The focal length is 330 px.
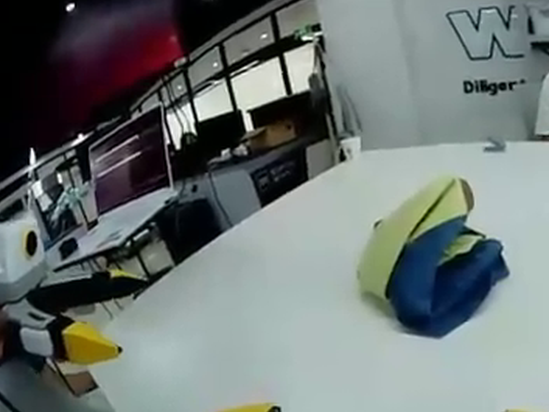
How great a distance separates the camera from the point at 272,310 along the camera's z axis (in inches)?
16.60

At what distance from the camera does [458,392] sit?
7.79 inches

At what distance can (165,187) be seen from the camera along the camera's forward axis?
0.826 meters

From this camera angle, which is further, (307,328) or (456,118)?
(456,118)

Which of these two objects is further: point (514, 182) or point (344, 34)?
point (344, 34)

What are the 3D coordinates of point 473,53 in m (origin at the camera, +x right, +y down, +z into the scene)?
(1.473, -1.333, 2.122)

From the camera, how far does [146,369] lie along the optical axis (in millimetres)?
387

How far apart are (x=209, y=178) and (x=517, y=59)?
102.44 inches

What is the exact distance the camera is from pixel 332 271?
466 mm

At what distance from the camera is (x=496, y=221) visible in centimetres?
43.4

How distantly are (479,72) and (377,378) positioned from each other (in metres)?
2.739

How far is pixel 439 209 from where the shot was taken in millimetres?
320

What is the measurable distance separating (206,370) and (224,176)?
7.191ft

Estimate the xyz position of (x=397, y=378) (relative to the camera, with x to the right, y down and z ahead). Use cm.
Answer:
(10.0, 14.9, 24.0)

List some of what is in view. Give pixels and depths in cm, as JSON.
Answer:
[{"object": "garment", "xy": [431, 255], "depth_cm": 29.7}]

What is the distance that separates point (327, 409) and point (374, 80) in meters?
2.729

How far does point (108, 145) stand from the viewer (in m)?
0.887

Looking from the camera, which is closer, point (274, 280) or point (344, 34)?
point (274, 280)
